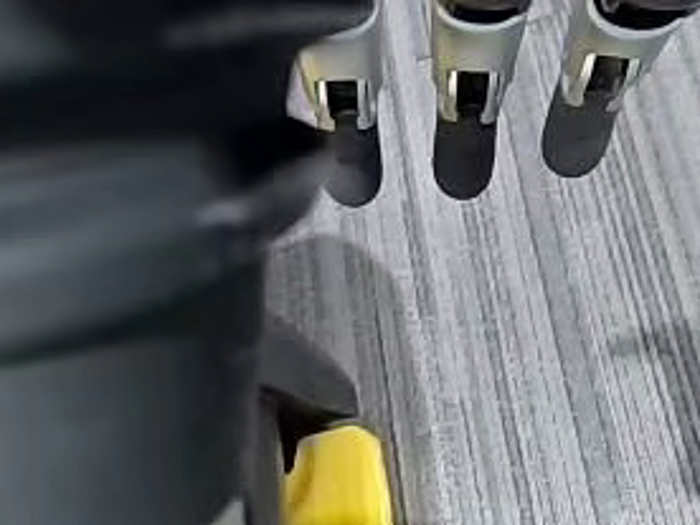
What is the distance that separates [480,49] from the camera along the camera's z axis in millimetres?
133

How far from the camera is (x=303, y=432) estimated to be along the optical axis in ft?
1.97

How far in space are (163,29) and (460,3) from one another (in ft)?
0.27

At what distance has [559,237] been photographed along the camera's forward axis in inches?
24.39

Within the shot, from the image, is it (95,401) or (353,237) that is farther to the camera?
(353,237)

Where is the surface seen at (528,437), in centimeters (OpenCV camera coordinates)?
(13.9, 13.6, 58.5)

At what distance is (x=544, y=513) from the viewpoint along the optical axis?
56.8cm

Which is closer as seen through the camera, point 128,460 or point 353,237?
point 128,460

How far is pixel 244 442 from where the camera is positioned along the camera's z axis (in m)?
0.07

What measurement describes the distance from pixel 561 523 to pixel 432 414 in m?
0.13

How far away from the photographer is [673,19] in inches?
4.64

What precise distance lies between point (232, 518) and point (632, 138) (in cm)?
62.1

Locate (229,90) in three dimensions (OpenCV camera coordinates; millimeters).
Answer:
(-8, -12, 53)

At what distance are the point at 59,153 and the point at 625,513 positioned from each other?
1.894 ft

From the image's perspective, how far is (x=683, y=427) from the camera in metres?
0.55

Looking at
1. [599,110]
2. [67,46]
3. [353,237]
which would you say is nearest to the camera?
[67,46]

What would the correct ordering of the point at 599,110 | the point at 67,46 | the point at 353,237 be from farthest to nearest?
1. the point at 353,237
2. the point at 599,110
3. the point at 67,46

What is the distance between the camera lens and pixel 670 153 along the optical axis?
60.6 cm

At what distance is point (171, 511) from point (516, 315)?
1.884 ft

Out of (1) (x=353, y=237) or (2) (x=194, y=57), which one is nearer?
(2) (x=194, y=57)

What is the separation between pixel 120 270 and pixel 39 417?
0.037ft

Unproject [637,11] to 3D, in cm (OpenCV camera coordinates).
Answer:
(4.5, -4.0, 11.4)

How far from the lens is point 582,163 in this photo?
171 millimetres
